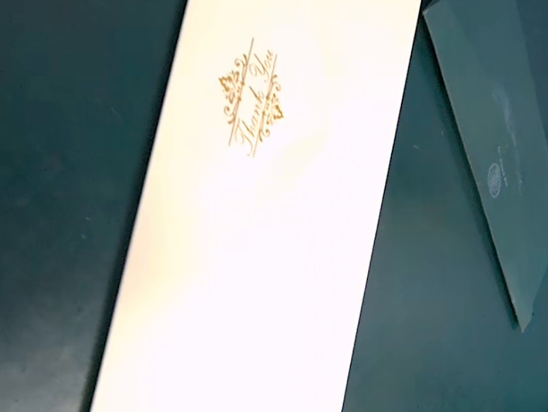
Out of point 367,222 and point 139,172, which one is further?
point 367,222

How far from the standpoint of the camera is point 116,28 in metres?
0.158

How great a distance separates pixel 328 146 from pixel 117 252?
0.296 ft

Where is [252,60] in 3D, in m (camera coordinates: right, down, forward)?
(-0.005, -0.044, 0.185)

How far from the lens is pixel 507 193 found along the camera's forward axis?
31.9 cm

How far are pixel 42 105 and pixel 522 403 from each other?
0.353 m

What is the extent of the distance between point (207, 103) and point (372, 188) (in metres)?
0.086

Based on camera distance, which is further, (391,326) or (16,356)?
(391,326)

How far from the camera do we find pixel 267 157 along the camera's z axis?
0.189 metres

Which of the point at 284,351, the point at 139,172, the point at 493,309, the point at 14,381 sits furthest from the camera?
the point at 493,309

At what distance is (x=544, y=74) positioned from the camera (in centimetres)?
35.4

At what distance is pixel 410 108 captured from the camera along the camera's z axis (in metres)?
0.249

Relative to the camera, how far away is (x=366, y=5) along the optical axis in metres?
0.225

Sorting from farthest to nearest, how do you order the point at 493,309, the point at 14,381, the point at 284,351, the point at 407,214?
the point at 493,309
the point at 407,214
the point at 284,351
the point at 14,381

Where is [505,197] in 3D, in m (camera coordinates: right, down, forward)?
(0.150, -0.004, 0.317)

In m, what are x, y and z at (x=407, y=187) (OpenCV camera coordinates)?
(0.066, -0.007, 0.247)

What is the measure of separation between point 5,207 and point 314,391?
12.4cm

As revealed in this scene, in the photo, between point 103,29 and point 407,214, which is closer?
point 103,29

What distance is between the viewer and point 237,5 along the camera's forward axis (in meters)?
0.182

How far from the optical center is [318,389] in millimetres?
207

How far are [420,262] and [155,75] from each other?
6.08 inches

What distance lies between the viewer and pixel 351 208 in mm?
219

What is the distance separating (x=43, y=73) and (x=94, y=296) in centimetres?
5.5
